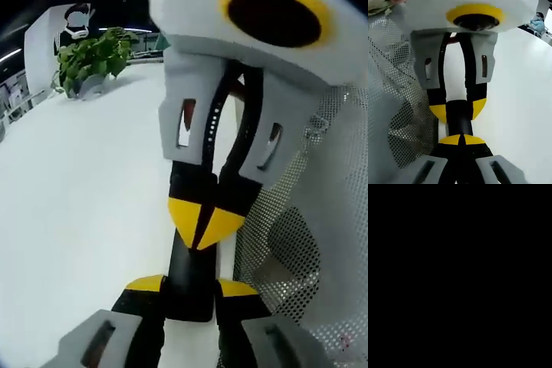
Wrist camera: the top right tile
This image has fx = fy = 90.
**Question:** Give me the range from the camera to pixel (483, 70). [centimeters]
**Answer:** 9.8 centimeters

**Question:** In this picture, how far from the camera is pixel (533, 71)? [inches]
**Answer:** 8.6 inches

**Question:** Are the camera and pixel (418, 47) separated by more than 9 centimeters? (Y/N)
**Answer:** N

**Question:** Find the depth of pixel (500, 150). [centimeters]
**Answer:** 12.3 centimeters

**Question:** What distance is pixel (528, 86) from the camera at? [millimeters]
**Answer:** 188 millimeters

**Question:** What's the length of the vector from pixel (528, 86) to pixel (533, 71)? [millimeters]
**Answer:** 92 millimeters

